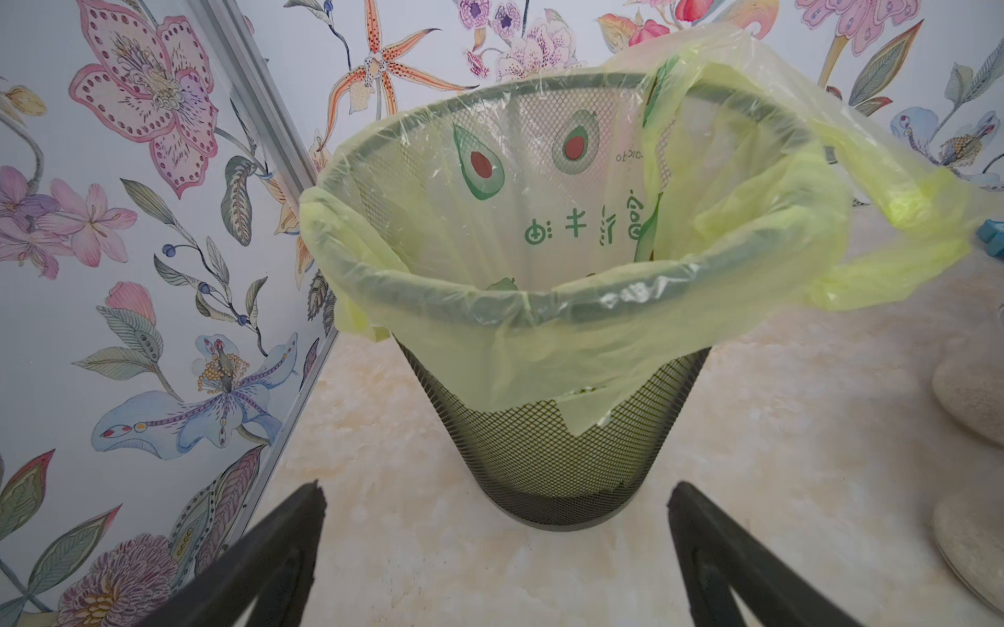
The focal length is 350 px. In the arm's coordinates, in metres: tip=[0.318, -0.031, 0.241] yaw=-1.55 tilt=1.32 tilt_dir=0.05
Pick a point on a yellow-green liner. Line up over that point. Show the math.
Yellow-green liner: at (542, 336)
Where the gripper would land: below the image
Offset right in the image ~ 0.017 m
Offset up in the image ~ 0.033 m
Image right, in the arm's axes = (cos(yaw), sin(yaw)) = (cos(-1.55), sin(-1.55)) = (0.021, -1.000)
Image up, in the arm's axes = (-sin(yaw), cos(yaw)) = (1.000, 0.021)
Move = offset right * image right + offset up * image up = 0.017 * (0.021, -1.000) + 0.033 * (1.000, 0.021) = (0.033, -0.016) m
Target = tip + move = (0.318, -0.031) + (0.033, -0.016) = (0.351, -0.047) m
Length of the move = sqrt(0.033**2 + (-0.016)**2) = 0.037 m
Lined up to begin with (within 0.02 m)? 0.037 >= 0.02, so no
